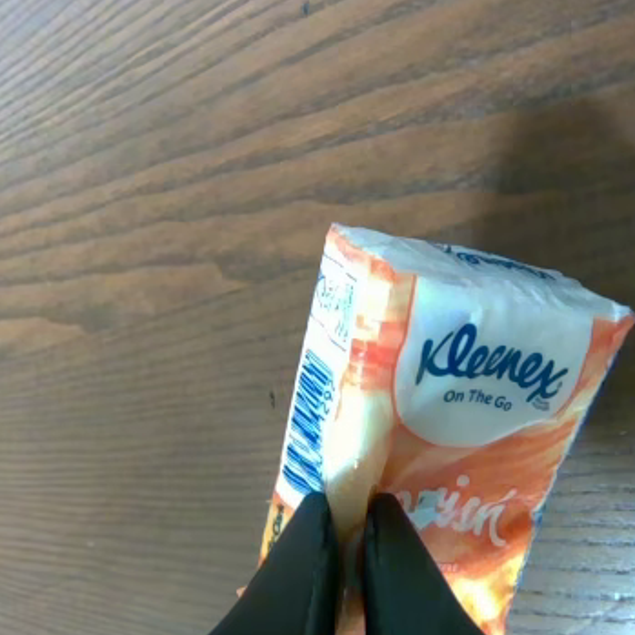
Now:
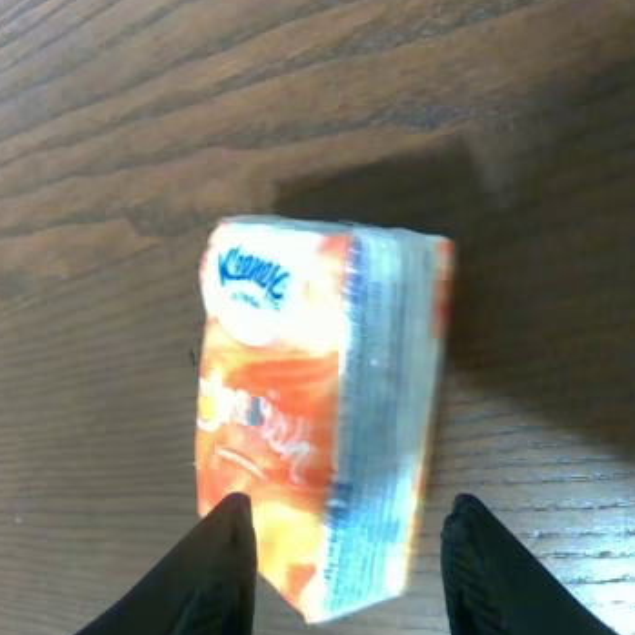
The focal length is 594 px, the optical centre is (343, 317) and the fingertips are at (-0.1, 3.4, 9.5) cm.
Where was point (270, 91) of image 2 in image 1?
[360, 151]
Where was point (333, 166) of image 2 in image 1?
[420, 223]
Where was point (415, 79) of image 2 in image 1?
[505, 146]
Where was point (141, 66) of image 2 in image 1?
[236, 122]
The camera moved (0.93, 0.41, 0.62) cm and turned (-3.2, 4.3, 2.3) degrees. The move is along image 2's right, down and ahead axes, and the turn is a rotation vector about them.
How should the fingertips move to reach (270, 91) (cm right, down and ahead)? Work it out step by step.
In image 1: (360, 151)
Lens distortion: small
With the camera's turn undone = (360, 151) rotated by (3.2, -4.3, -2.3) degrees = (308, 115)
Disparity in x = 308 - 270 = 38 px
Pixels from centre = 308 - 343 = -35 px
Depth = (focal length * move right - pixels from centre * move ahead) / disparity = (594 * 0.93 - (-35) * 0.62) / 38 = (552.42 - (-21.7)) / 38 = 574.12 / 38 = 15.1 cm
Right of the camera = (x - centre x) * depth / focal length = (270 - 343) * 15.1 / 594 = -1.9 cm
Down from the camera = (y - centre y) * depth / focal length = (91 - 317) * 15.1 / 594 = -5.7 cm
From the fingertips = (right, down, depth) - fingertips = (-1.9, -5.7, 15.1) - (-0.1, 3.4, 9.5) = (-1.8, -9.1, 5.6) cm
Between the fingers? no
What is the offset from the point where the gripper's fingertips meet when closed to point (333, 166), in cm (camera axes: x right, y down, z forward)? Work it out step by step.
In image 1: (420, 223)
Lens distortion: small
With the camera's turn undone = (420, 223) rotated by (3.2, -4.3, -2.3) degrees = (371, 187)
Disparity in x = 371 - 333 = 38 px
Pixels from centre = 371 - 343 = 28 px
Depth = (focal length * move right - pixels from centre * move ahead) / disparity = (594 * 0.93 - 28 * 0.62) / 38 = (552.42 - 17.36) / 38 = 535.06 / 38 = 14.1 cm
Right of the camera = (x - centre x) * depth / focal length = (333 - 343) * 14.1 / 594 = -0.2 cm
Down from the camera = (y - centre y) * depth / focal length = (166 - 317) * 14.1 / 594 = -3.6 cm
From the fingertips = (right, down, depth) - fingertips = (-0.2, -3.6, 14.1) - (-0.1, 3.4, 9.5) = (-0.1, -7.0, 4.6) cm
Between the fingers? no
